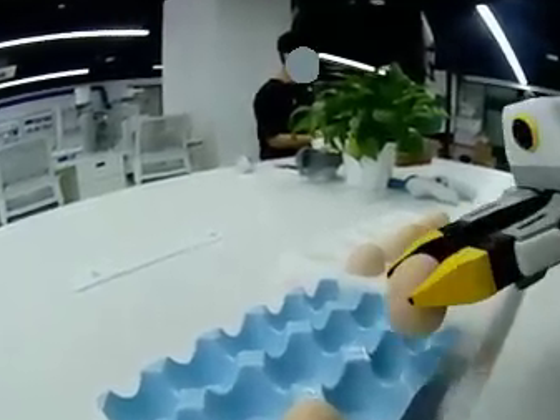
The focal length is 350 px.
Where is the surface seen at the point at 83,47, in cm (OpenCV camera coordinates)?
(-341.9, -307.9, 510.8)

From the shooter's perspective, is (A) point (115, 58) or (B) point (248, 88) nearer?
(B) point (248, 88)

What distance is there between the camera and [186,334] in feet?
1.005

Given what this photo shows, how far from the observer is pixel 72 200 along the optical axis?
2.374 metres

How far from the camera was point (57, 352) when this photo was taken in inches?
10.68

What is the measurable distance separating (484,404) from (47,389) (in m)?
0.358

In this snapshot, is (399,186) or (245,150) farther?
(245,150)

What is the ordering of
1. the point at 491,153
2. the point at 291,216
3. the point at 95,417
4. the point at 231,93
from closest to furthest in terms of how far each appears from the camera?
the point at 95,417 → the point at 291,216 → the point at 231,93 → the point at 491,153

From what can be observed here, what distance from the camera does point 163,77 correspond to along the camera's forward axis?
3.756 m

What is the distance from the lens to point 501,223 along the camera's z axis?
218mm

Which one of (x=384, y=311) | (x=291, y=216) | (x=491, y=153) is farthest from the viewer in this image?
(x=491, y=153)

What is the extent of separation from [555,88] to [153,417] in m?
6.359

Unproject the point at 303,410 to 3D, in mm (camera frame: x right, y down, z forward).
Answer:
(11, 96, 151)

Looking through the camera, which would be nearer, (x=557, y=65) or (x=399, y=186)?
(x=399, y=186)

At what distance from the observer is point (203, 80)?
3272mm

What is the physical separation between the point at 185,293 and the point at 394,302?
0.263 m

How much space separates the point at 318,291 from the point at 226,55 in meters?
3.305

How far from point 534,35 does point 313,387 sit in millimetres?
5626

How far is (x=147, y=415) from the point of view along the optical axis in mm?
185

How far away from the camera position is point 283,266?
0.451 meters

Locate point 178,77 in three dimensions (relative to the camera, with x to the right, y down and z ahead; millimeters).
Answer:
(-1088, -1485, 3559)

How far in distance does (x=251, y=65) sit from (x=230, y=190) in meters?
2.876

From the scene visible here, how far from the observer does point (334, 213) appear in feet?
2.258
